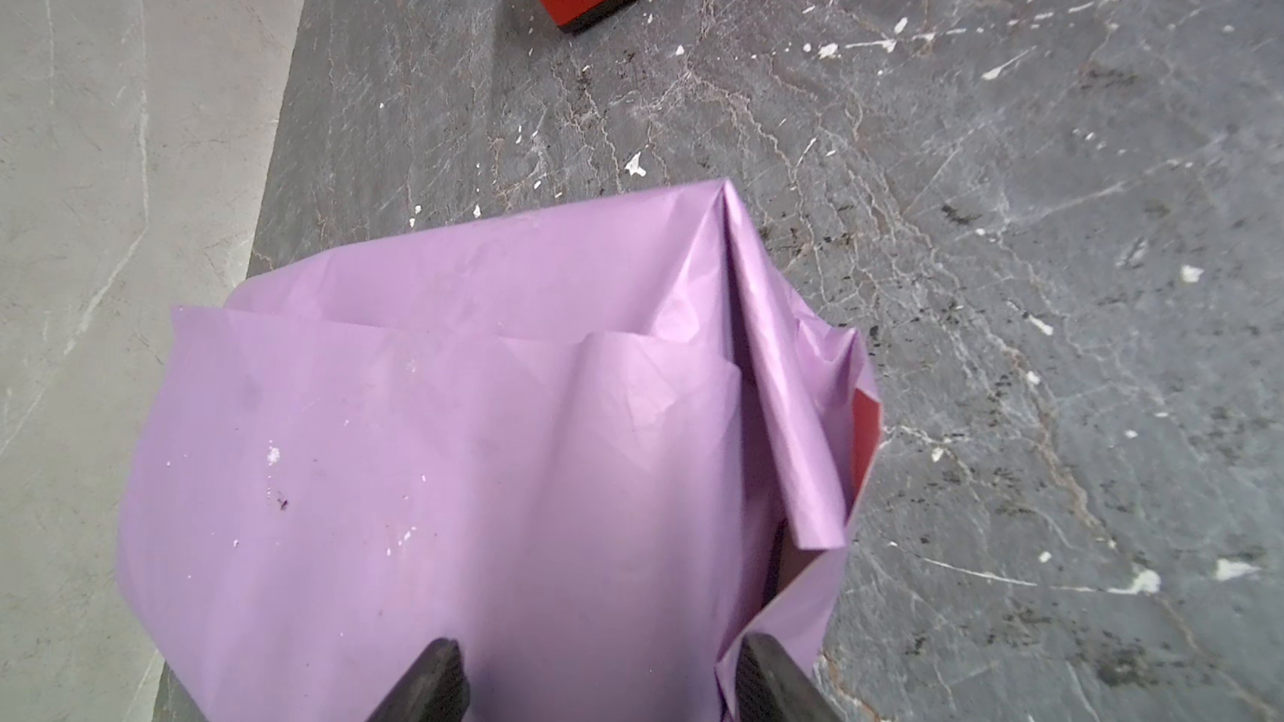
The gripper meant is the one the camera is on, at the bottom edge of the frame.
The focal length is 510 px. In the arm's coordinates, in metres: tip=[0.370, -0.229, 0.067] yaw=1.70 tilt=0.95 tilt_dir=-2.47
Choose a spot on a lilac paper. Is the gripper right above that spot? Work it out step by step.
Lilac paper: at (475, 459)
Going straight down, the gripper lands at: (598, 680)
Gap right in the image ≈ -0.018 m
Gap up in the image ≈ 0.038 m
Image right, in the arm's axes = (cos(yaw), sin(yaw)) = (cos(1.70), sin(1.70)) = (-0.129, 0.992)
Image up, in the arm's axes = (-sin(yaw), cos(yaw)) = (-0.992, -0.129)
Move = gap right × image right + gap up × image up = -0.018 × (-0.129, 0.992) + 0.038 × (-0.992, -0.129) = (-0.035, -0.023) m
Target = tip + move = (0.370, -0.229) + (-0.035, -0.023) = (0.335, -0.252) m
Distance to move = √((-0.035)² + (-0.023)²) = 0.042 m
Lined up (within 0.02 m)? 0.042 ≥ 0.02, so no
